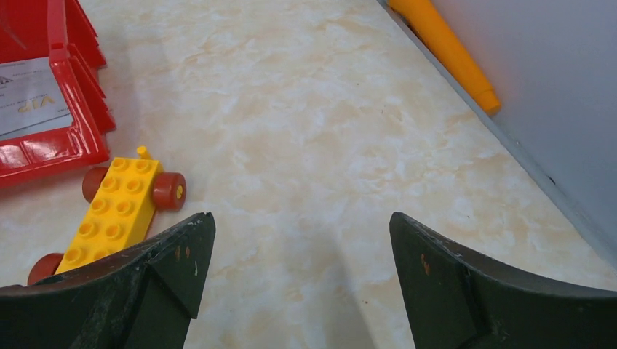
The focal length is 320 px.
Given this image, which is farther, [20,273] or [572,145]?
[572,145]

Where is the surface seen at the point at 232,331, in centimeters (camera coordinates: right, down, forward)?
(-4.5, 9.2, 18.6)

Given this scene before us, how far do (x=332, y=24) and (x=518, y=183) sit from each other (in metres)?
0.26

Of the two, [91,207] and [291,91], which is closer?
[91,207]

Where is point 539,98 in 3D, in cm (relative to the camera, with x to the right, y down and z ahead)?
(21.6, -7.3, 29.1)

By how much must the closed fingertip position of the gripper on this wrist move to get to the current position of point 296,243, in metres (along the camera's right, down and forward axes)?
(-0.004, 0.026, 0.069)

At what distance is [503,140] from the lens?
283mm

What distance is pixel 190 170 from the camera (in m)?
0.25

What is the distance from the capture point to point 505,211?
0.784 feet

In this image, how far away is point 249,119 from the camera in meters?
0.28

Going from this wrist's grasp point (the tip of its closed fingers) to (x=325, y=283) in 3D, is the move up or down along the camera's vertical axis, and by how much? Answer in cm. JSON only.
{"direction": "down", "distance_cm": 4.9}

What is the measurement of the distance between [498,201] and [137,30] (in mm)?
398

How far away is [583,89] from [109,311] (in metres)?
0.34

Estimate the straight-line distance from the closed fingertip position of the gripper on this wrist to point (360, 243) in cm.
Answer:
8.5

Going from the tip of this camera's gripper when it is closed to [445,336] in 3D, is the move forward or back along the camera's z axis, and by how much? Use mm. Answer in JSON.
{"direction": "back", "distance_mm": 63}

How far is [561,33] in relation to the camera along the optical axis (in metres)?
0.26

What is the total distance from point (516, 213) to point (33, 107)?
1.315ft

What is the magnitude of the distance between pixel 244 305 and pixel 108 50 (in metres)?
0.30

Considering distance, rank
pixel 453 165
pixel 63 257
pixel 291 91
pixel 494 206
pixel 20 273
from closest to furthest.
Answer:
1. pixel 63 257
2. pixel 20 273
3. pixel 494 206
4. pixel 453 165
5. pixel 291 91

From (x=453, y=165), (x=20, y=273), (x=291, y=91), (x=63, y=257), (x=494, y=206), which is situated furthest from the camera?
(x=291, y=91)

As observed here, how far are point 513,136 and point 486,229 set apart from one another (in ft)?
0.50

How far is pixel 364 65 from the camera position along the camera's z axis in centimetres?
33.1

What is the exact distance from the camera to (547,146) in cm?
29.1

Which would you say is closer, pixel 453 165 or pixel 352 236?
pixel 352 236

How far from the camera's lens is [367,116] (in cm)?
28.8

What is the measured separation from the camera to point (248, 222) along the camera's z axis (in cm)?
22.5

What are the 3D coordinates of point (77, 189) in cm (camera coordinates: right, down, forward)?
(-17.4, 1.0, 23.4)
